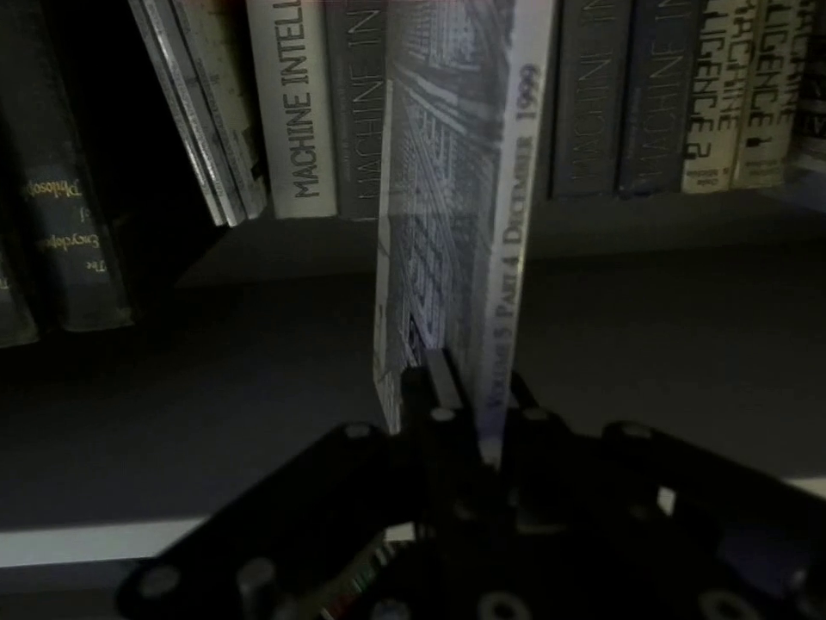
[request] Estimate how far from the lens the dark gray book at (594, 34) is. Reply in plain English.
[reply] Approximately 31.8 centimetres.
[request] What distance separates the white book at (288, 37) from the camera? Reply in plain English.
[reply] I'd estimate 32.4 centimetres.
